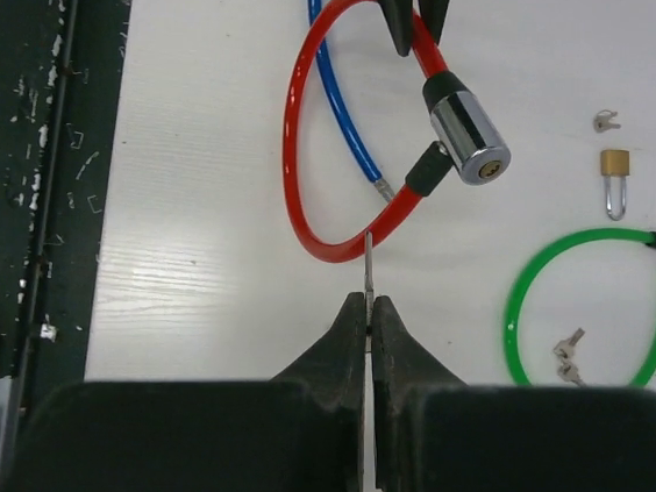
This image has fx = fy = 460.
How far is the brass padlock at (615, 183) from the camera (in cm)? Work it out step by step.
Physical size ≈ 7.4 cm
Edge pixels: (614, 149), (618, 219)
Apparent size = √((618 - 614)² + (219 - 149)²) = 70 px
Distance from the camera = focal length · physical size / apparent size = 460 · 7.4 / 70 = 48.6 cm
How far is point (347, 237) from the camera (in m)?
0.395
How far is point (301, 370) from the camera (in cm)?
8.5
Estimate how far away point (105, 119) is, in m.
0.358
